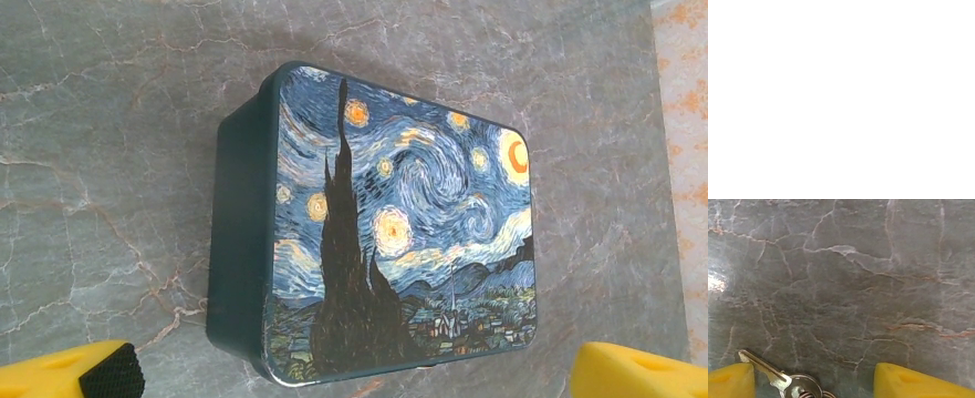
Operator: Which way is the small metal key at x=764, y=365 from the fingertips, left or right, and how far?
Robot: left: 1.6 cm
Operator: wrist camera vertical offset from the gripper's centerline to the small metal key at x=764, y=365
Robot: up: 0.4 cm
